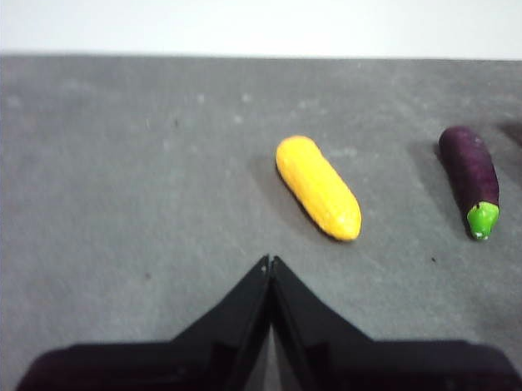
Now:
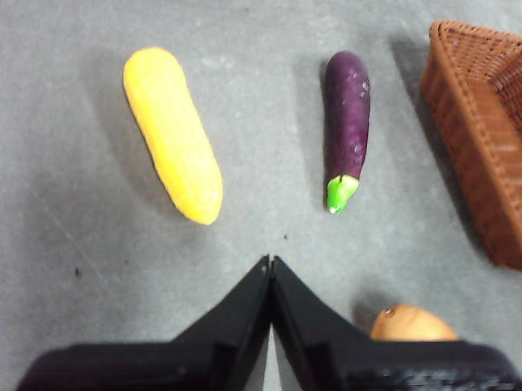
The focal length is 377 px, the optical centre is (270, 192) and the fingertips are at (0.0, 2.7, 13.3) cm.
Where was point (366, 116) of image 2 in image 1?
[488, 159]
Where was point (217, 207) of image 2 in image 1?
[358, 223]
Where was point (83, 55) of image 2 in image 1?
[247, 158]
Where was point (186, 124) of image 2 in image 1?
[324, 170]
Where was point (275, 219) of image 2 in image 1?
[418, 246]
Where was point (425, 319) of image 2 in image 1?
out of view
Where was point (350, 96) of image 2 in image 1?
[465, 148]
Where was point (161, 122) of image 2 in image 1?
[306, 171]
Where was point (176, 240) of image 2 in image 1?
[327, 258]
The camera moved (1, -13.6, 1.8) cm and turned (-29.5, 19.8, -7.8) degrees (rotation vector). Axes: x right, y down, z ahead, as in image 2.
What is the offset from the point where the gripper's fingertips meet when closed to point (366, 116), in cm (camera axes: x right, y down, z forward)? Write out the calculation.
Same point in image 1: (488, 159)
Lens distortion: small
Without the rotation = (488, 159) rotated by (29.5, -19.8, 7.8) degrees = (374, -22)
Parallax in y = -22 − 116 = -138 px
Pixels from centre = -22 − 192 = -214 px
Depth = (focal length × move down − pixels from centre × move ahead) ÷ parallax = (377 × (-13.6) − (-214) × 1.8) ÷ (-138) = (-5127.2 − (-385.2)) ÷ (-138) = -4742 ÷ (-138) = 34.4 cm
Right of the camera = (x − centre x) × depth ÷ focal length = (366 − 270) × 34.4 ÷ 377 = 8.8 cm
Down from the camera = (y − centre y) × depth ÷ focal length = (116 − 192) × 34.4 ÷ 377 = -6.9 cm
From the fingertips = (right, down, depth) − fingertips = (8.8, -6.9, 34.4) − (0.0, 2.7, 13.3) = (8.8, -9.6, 21.1) cm
Between the fingers? no
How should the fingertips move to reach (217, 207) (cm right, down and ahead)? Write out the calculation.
Same point in image 1: (358, 223)
Lens distortion: small
Without the rotation = (358, 223) rotated by (29.5, -19.8, 7.8) degrees = (234, 21)
Parallax in y = 21 − 207 = -186 px
Pixels from centre = 21 − 192 = -171 px
Depth = (focal length × move down − pixels from centre × move ahead) ÷ parallax = (377 × (-13.6) − (-171) × 1.8) ÷ (-186) = (-5127.2 − (-307.8)) ÷ (-186) = -4819.4 ÷ (-186) = 25.9 cm
Right of the camera = (x − centre x) × depth ÷ focal length = (217 − 270) × 25.9 ÷ 377 = -3.6 cm
Down from the camera = (y − centre y) × depth ÷ focal length = (207 − 192) × 25.9 ÷ 377 = 1.0 cm
From the fingertips = (right, down, depth) − fingertips = (-3.6, 1.0, 25.9) − (0.0, 2.7, 13.3) = (-3.6, -1.7, 12.6) cm
Between the fingers? no
